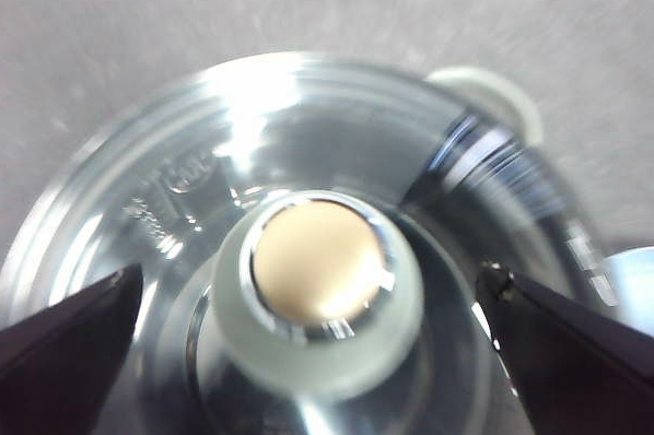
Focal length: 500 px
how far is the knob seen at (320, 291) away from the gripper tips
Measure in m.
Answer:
I estimate 0.015 m.
